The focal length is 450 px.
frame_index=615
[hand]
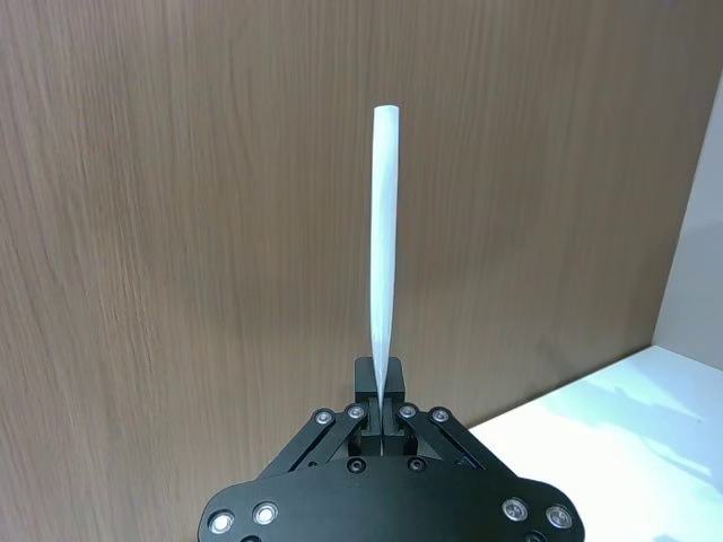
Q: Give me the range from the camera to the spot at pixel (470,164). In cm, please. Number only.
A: 40.2
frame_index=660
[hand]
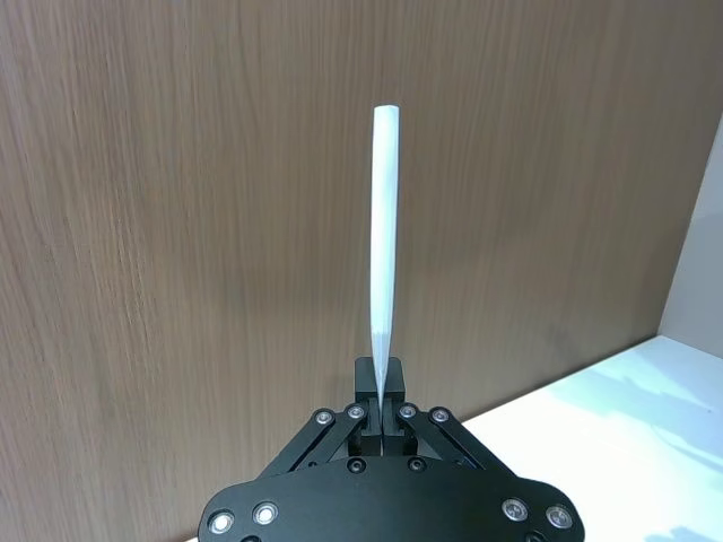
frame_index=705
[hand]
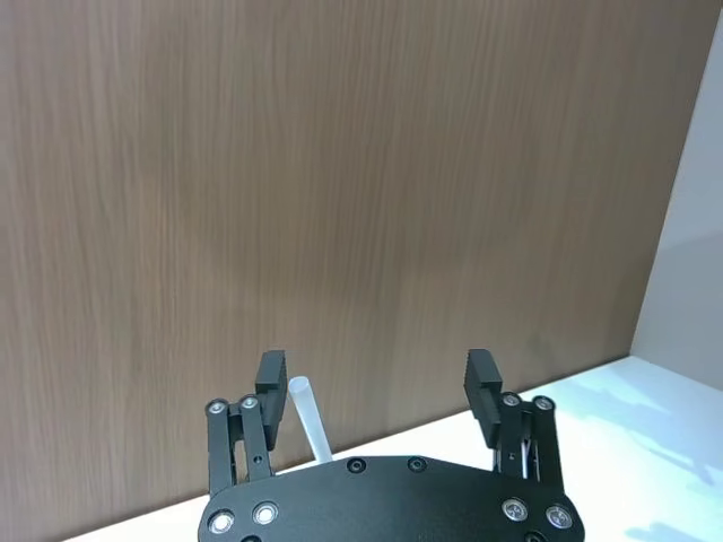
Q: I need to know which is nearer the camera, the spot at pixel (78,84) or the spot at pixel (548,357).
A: spot at pixel (78,84)
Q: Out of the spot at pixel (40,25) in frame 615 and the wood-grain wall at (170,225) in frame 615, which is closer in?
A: spot at pixel (40,25) in frame 615
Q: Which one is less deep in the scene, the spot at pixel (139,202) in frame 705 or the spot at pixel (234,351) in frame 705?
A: spot at pixel (139,202) in frame 705
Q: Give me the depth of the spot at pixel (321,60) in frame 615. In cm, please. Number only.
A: 30.0
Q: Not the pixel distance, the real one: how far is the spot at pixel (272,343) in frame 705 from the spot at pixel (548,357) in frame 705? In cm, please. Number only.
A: 42.9
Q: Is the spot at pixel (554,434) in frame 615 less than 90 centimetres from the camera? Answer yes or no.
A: Yes
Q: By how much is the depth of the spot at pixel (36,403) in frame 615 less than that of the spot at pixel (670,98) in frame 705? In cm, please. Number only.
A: 35.8
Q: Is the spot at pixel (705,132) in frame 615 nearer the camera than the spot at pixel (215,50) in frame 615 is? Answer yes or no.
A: No
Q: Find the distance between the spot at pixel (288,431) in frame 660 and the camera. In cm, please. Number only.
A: 36.0
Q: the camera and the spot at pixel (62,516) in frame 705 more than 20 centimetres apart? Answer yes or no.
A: Yes
